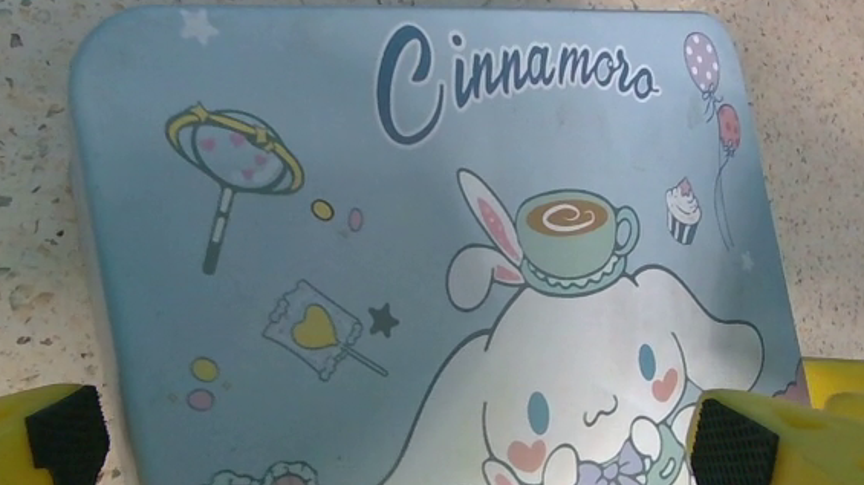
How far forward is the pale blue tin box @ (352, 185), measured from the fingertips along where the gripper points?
Estimated 2.3 centimetres.
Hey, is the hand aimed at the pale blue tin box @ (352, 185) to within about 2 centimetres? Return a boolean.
False
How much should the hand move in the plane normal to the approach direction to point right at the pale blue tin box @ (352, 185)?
Move 0.7 centimetres to the left and 2.9 centimetres up.
